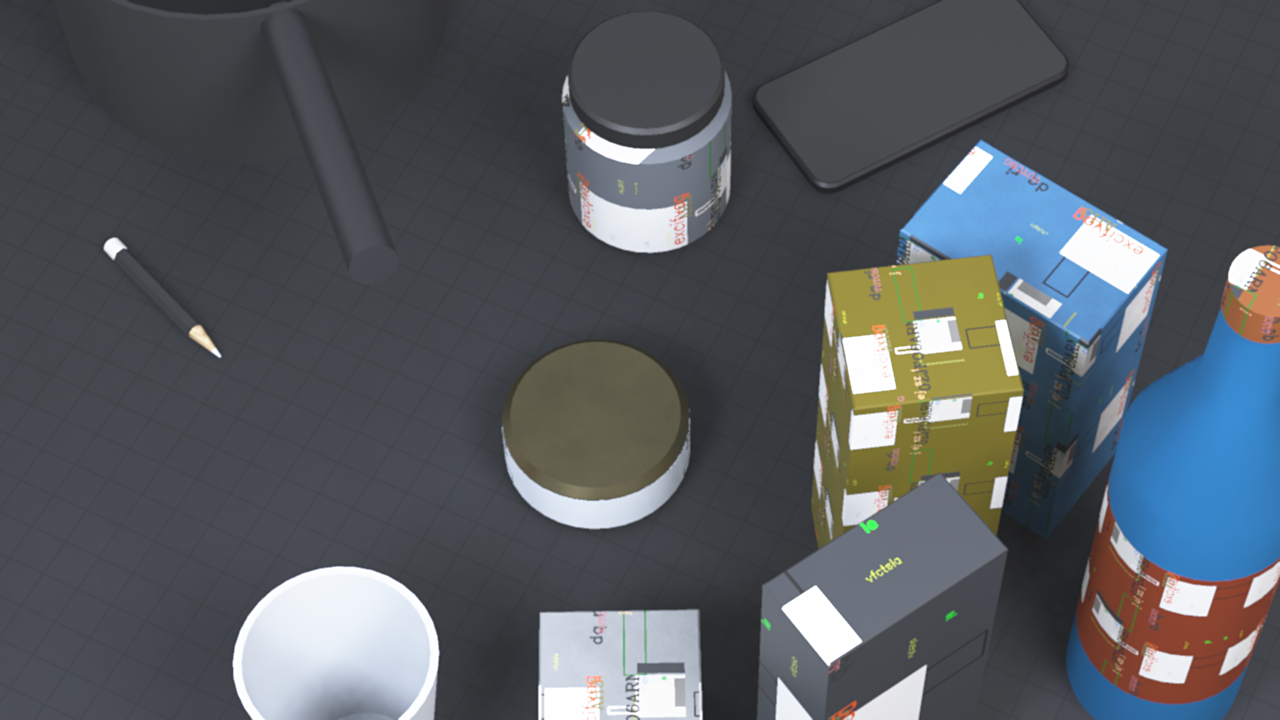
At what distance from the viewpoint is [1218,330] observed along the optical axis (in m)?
0.99

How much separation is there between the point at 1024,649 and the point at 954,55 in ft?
1.07

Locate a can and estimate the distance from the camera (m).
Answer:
(596, 434), 1.249 m

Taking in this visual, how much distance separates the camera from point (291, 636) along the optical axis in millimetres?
1148

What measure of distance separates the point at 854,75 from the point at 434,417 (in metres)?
0.28

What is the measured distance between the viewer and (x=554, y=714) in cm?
112.9

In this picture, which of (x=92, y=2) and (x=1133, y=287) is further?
(x=92, y=2)

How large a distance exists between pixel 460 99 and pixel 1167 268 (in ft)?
1.18

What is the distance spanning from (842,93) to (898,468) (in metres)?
0.32

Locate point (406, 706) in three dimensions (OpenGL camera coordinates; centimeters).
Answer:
(-10.0, -14.8, -119.2)

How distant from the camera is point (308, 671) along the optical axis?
3.846 ft

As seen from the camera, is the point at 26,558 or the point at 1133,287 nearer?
the point at 1133,287

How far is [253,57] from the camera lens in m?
1.30

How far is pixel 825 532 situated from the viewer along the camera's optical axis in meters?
1.22

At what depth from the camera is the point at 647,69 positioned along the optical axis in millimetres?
1280

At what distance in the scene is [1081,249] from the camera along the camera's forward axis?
1.14m

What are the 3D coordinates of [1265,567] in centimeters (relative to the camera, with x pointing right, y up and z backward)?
(24.2, -8.0, -107.6)

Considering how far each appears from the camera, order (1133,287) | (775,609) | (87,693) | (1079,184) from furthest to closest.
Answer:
1. (1079,184)
2. (87,693)
3. (1133,287)
4. (775,609)

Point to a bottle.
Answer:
[1189,524]
